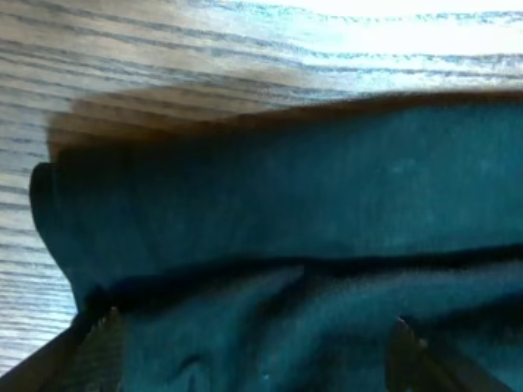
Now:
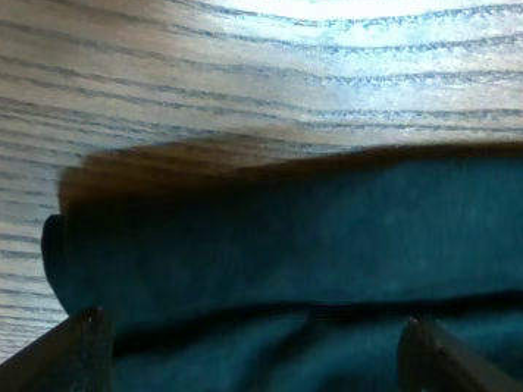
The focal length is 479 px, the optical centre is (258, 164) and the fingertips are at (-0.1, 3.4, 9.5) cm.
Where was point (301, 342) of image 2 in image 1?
[299, 296]
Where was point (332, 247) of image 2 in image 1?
[335, 199]
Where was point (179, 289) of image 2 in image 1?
[174, 242]
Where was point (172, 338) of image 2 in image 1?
[164, 294]
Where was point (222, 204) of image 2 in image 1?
[220, 152]
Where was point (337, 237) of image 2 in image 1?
[341, 188]
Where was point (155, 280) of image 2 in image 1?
[149, 232]
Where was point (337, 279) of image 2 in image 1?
[339, 233]
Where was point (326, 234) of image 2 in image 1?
[330, 185]
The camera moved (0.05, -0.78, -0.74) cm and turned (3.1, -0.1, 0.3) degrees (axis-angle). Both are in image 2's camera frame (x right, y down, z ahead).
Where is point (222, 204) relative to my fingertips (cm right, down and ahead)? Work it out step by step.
Same point in image 1: (220, 152)
Lens distortion: small
With the camera's turn undone = (220, 152) rotated by (-3.1, 0.1, -0.3) degrees = (221, 178)
Parallax in y = 178 - 204 = -26 px
Pixels from centre = 178 - 164 = 14 px
Depth = (focal length * move down - pixels from centre * move ahead) / parallax = (479 * (-0.78) - 14 * (-0.74)) / (-26) = (-373.62 - (-10.36)) / (-26) = -363.26 / (-26) = 14.0 cm
Right of the camera = (x - centre x) * depth / focal length = (222 - 258) * 14.0 / 479 = -1.1 cm
Down from the camera = (y - centre y) * depth / focal length = (204 - 164) * 14.0 / 479 = 1.2 cm
From the fingertips = (right, down, depth) - fingertips = (-1.1, 1.2, 14.0) - (-0.1, 3.4, 9.5) = (-1.0, -2.2, 4.5) cm
Between the fingers? no
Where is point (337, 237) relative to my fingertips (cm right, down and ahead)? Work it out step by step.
Same point in image 1: (341, 188)
Lens distortion: small
With the camera's turn undone = (341, 188) rotated by (-3.1, 0.1, -0.3) degrees = (342, 214)
Parallax in y = 214 - 237 = -23 px
Pixels from centre = 214 - 164 = 50 px
Depth = (focal length * move down - pixels from centre * move ahead) / parallax = (479 * (-0.78) - 50 * (-0.74)) / (-23) = (-373.62 - (-37)) / (-23) = -336.62 / (-23) = 14.6 cm
Right of the camera = (x - centre x) * depth / focal length = (337 - 258) * 14.6 / 479 = 2.4 cm
Down from the camera = (y - centre y) * depth / focal length = (237 - 164) * 14.6 / 479 = 2.2 cm
From the fingertips = (right, down, depth) - fingertips = (2.4, 2.2, 14.6) - (-0.1, 3.4, 9.5) = (2.5, -1.2, 5.1) cm
Between the fingers? no
